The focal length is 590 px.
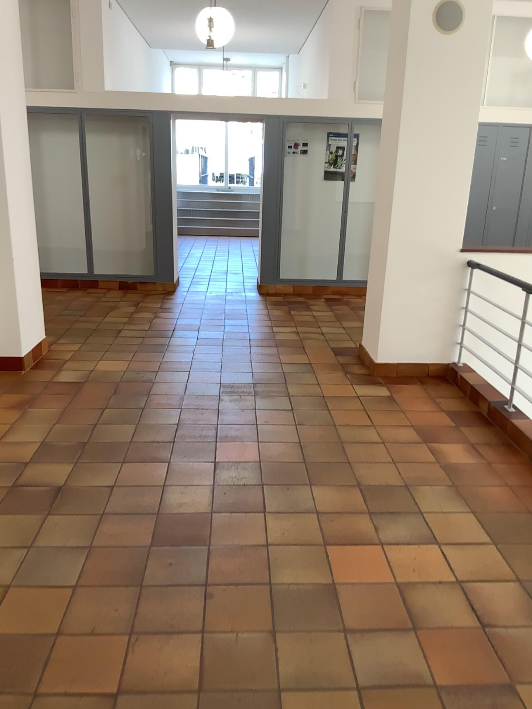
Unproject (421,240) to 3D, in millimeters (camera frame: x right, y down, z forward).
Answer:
(1179, -798, 4445)

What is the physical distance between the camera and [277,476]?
10.4 ft

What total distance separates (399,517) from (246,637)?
3.41 ft

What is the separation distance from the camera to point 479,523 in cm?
278

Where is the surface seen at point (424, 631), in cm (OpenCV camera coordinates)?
(57, 103, 212)

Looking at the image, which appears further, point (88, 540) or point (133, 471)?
point (133, 471)

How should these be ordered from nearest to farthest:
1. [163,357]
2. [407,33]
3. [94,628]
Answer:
[94,628]
[407,33]
[163,357]

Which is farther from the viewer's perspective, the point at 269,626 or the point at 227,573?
the point at 227,573

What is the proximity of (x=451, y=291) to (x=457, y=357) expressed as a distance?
55cm

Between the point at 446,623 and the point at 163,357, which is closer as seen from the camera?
the point at 446,623

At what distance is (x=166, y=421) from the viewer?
379 centimetres

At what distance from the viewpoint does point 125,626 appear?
82.8 inches

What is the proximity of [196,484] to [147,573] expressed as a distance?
2.36 feet

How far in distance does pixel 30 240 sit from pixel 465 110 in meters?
3.33

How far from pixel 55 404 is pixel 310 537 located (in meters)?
2.13

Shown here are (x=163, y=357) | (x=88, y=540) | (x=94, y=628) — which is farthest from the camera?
(x=163, y=357)

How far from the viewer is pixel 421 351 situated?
4.73m

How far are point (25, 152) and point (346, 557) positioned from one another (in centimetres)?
371

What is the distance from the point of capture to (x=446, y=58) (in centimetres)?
408

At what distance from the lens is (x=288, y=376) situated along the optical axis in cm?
466

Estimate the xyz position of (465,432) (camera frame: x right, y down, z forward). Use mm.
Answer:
(1282, 546, 3766)

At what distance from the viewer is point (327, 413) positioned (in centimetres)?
402

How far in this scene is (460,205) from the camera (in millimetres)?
4379
